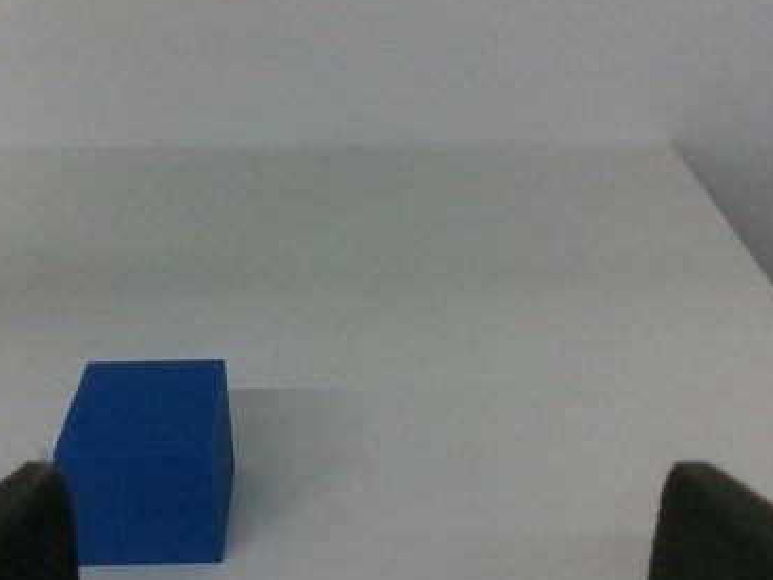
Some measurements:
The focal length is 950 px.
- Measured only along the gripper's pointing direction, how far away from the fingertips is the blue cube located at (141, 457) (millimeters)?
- Roughly 152 millimeters.
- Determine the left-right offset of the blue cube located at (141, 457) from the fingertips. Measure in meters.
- Left: 0.058 meters.
